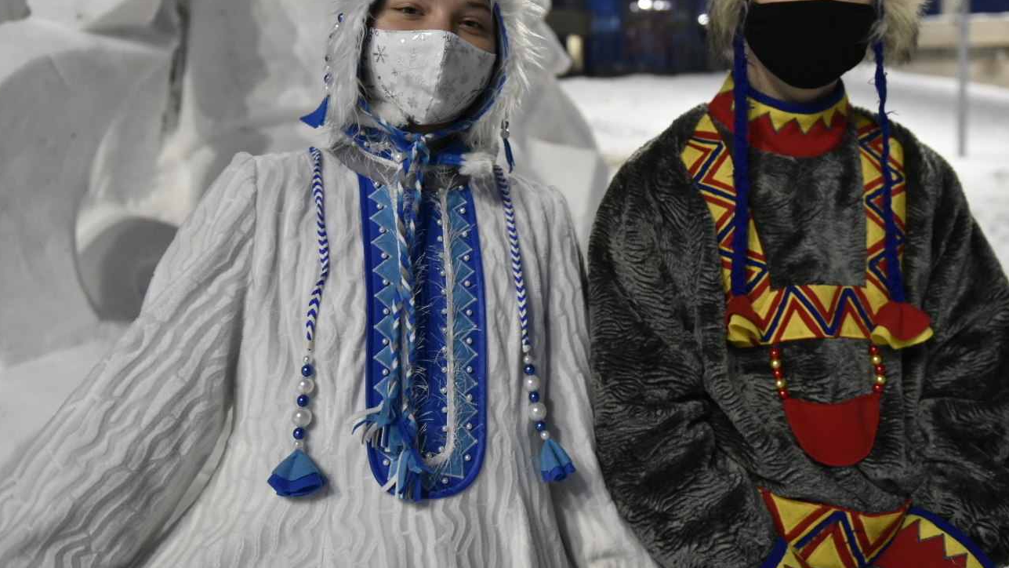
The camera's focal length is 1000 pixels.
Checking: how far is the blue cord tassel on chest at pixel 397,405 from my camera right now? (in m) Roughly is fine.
1.10
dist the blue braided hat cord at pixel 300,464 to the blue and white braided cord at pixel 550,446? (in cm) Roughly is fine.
28
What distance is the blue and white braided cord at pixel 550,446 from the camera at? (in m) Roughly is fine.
1.16
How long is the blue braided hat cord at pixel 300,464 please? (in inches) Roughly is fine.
14
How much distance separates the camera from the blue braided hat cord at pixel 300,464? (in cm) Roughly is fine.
105
